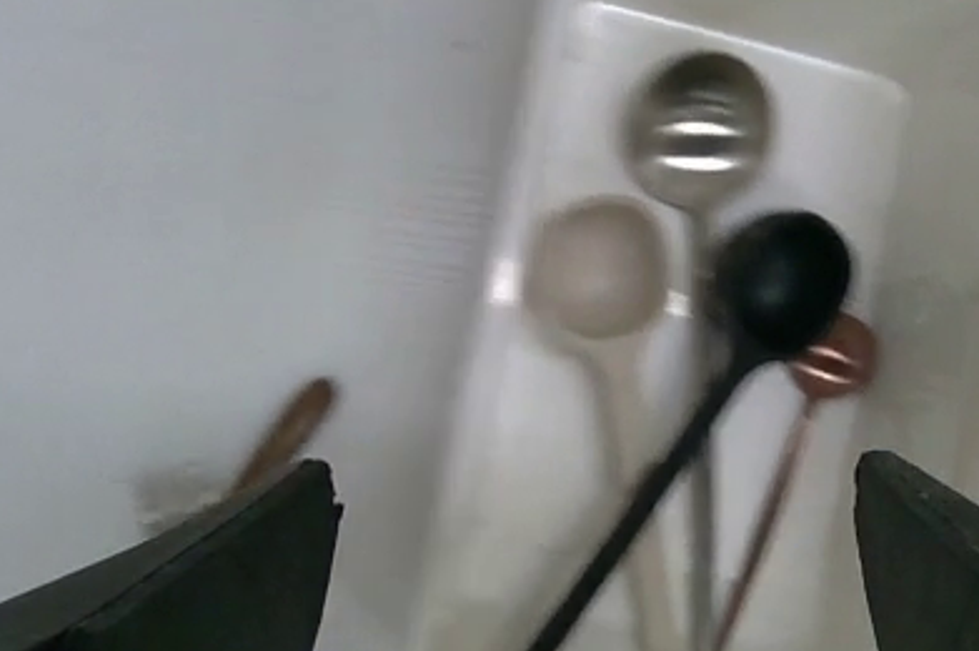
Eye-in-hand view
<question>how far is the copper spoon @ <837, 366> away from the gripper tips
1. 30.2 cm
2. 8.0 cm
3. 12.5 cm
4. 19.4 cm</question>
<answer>4.</answer>
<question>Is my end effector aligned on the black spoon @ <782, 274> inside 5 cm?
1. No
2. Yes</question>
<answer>1.</answer>
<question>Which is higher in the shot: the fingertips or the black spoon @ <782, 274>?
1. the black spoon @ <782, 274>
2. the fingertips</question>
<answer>1.</answer>
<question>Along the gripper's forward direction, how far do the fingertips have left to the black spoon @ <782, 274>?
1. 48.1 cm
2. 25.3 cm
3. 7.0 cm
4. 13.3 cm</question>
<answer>4.</answer>
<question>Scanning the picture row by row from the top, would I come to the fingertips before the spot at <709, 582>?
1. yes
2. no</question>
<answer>1.</answer>
